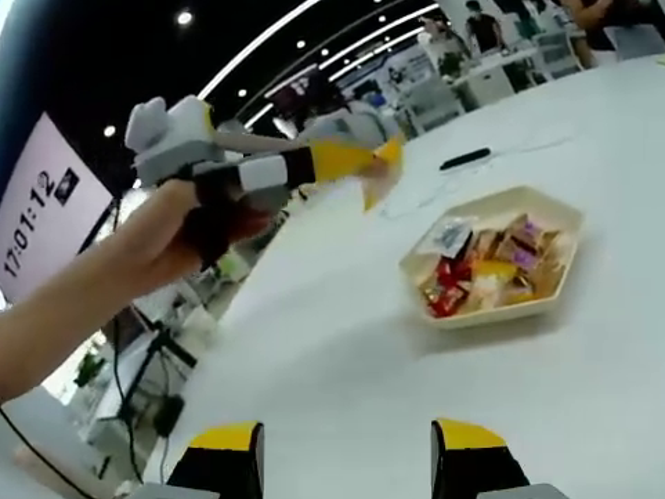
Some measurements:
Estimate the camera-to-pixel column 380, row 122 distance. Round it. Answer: about 145 centimeters
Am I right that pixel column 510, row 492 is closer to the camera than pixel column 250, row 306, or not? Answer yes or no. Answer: yes
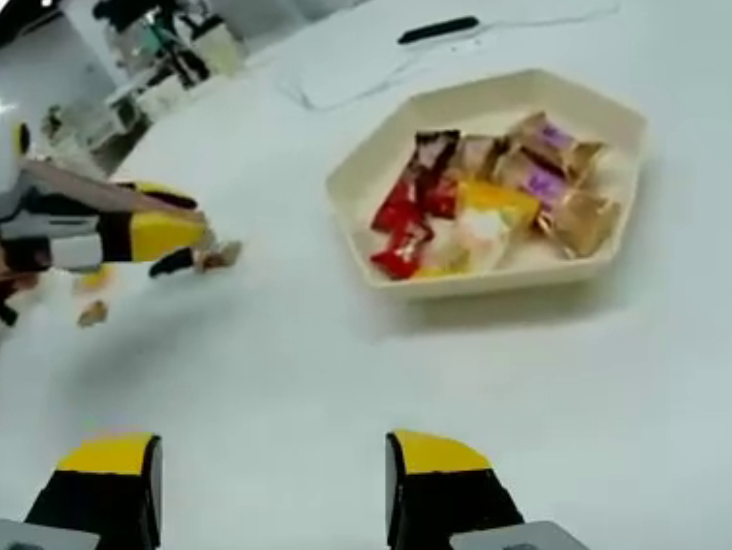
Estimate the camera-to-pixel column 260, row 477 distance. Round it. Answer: about 18 centimeters
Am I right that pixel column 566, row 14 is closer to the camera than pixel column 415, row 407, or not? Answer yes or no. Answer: no
